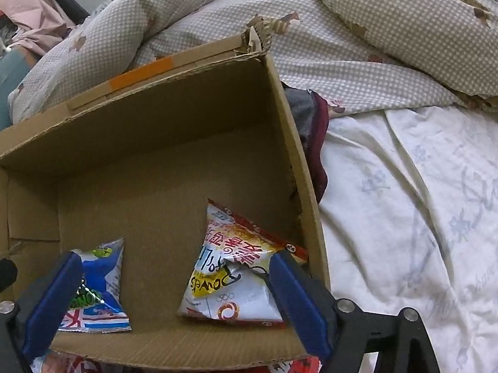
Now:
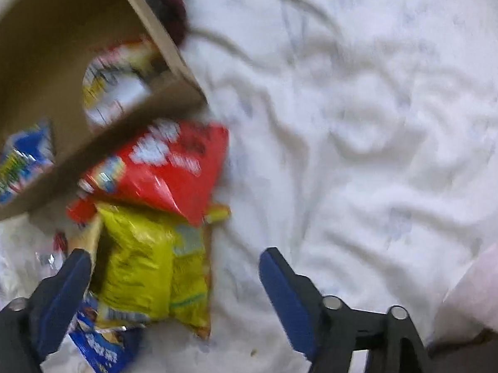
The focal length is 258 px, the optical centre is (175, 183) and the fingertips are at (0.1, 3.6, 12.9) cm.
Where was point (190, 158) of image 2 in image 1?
out of view
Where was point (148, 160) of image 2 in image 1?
out of view
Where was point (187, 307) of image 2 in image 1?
out of view
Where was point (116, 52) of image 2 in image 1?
[255, 249]
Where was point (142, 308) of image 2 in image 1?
out of view
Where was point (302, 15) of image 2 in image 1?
[429, 239]
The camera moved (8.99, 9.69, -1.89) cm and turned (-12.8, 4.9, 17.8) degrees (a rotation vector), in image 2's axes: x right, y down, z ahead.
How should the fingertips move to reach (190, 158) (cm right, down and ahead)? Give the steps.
Match in image 1: out of view, so can't triangulate
Estimated depth ≈ 15.7 cm
Right of the camera = (x - centre x) · depth / focal length = (190 - 175) · 15.7 / 258 = 0.9 cm
Down from the camera = (y - centre y) · depth / focal length = (158 - 183) · 15.7 / 258 = -1.5 cm
Offset = (right, down, depth) - fingertips = (0.9, -1.5, 15.7) - (0.1, 3.6, 12.9) = (0.8, -5.1, 2.8) cm
If I closed now, would that point be between the fingertips? no
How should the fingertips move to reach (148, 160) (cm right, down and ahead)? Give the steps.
Match in image 1: out of view, so can't triangulate
Estimated depth ≈ 14.8 cm
Right of the camera = (x - centre x) · depth / focal length = (148 - 175) · 14.8 / 258 = -1.5 cm
Down from the camera = (y - centre y) · depth / focal length = (160 - 183) · 14.8 / 258 = -1.3 cm
Offset = (right, down, depth) - fingertips = (-1.5, -1.3, 14.8) - (0.1, 3.6, 12.9) = (-1.6, -4.9, 1.9) cm
If I closed now, would that point be between the fingertips? no
